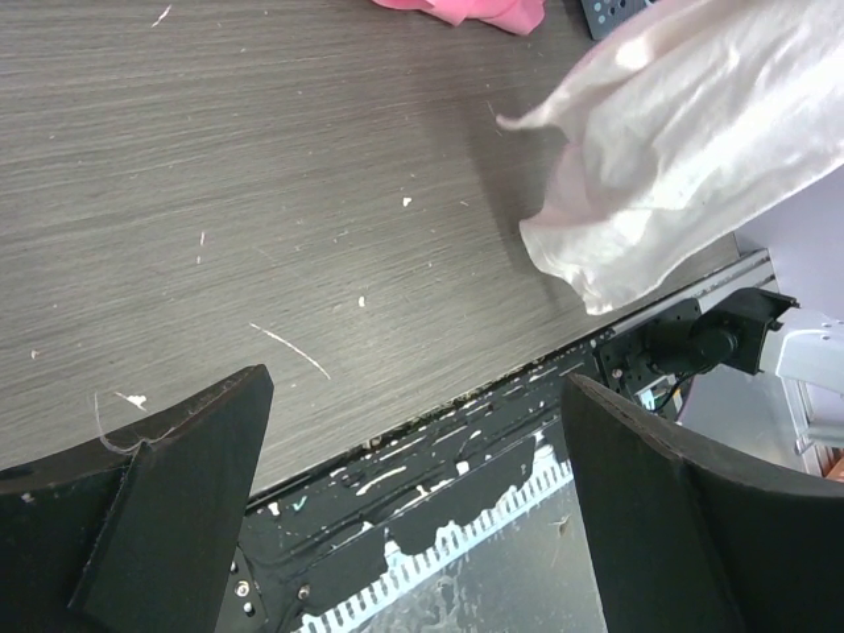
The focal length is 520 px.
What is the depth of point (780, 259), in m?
0.770
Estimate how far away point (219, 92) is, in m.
0.410
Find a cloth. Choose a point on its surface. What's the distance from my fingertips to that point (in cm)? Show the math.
Where the fingertips would meet: at (414, 377), depth ≈ 14.9 cm
Cloth: at (702, 115), depth ≈ 35.9 cm
Ahead = object depth - fingertip depth = 35.9 - 14.9 = 21.0 cm
Right of the fingertips ≈ 19.9 cm
Down from the fingertips ≈ -16.0 cm
Total distance = sqrt(ahead^2 + right^2 + down^2) = sqrt(21.0^2 + 19.9^2 + (-16.0)^2) = 33.1 cm
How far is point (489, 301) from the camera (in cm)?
52.2
